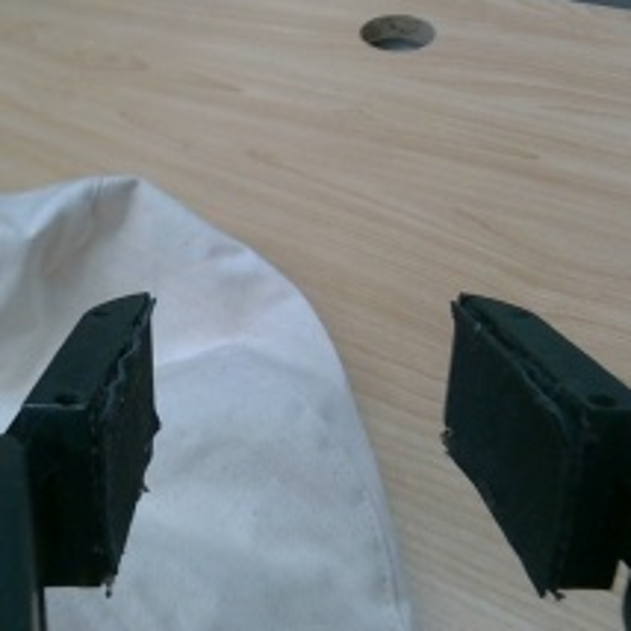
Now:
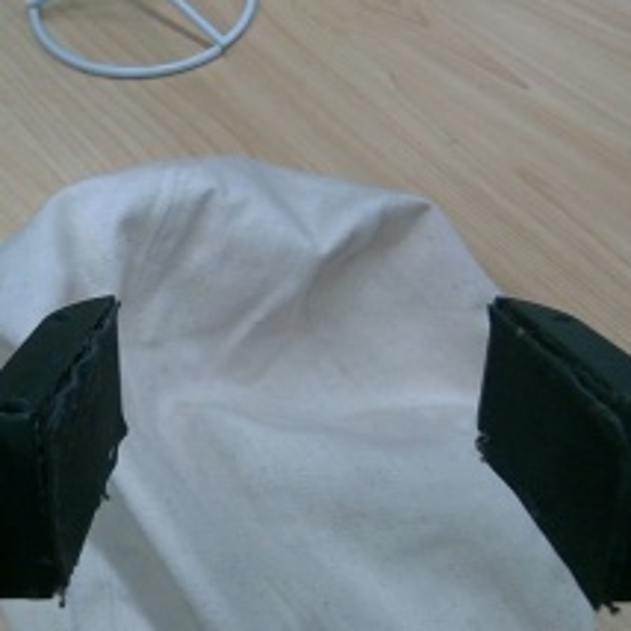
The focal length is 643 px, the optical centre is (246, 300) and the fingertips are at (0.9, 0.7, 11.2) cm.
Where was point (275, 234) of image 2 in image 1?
out of view
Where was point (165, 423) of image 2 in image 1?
out of view
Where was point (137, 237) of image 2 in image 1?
out of view
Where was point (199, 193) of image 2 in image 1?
out of view
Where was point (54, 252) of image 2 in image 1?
out of view
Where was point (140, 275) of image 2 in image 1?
out of view
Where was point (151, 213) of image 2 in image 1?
out of view
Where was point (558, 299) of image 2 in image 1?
[305, 239]
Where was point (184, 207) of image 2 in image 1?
out of view
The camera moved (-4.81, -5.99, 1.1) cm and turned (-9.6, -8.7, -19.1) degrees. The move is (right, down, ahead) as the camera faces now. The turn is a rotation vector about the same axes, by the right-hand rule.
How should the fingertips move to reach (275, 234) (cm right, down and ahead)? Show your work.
In image 1: out of view, so can't triangulate
Depth by eye ~ 20.1 cm
Right of the camera = (x - centre x) * depth / focal length = (275 - 246) * 20.1 / 643 = 0.9 cm
Down from the camera = (y - centre y) * depth / focal length = (234 - 300) * 20.1 / 643 = -2.1 cm
From the fingertips = (right, down, depth) - fingertips = (0.9, -2.1, 20.1) - (0.9, 0.7, 11.2) = (0.0, -2.8, 8.9) cm
Between the fingers? no
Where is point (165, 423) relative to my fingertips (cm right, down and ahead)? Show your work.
In image 1: out of view, so can't triangulate
Depth by eye ~ 18.8 cm
Right of the camera = (x - centre x) * depth / focal length = (165 - 246) * 18.8 / 643 = -2.4 cm
Down from the camera = (y - centre y) * depth / focal length = (423 - 300) * 18.8 / 643 = 3.6 cm
From the fingertips = (right, down, depth) - fingertips = (-2.4, 3.6, 18.8) - (0.9, 0.7, 11.2) = (-3.3, 2.9, 7.6) cm
Between the fingers? no
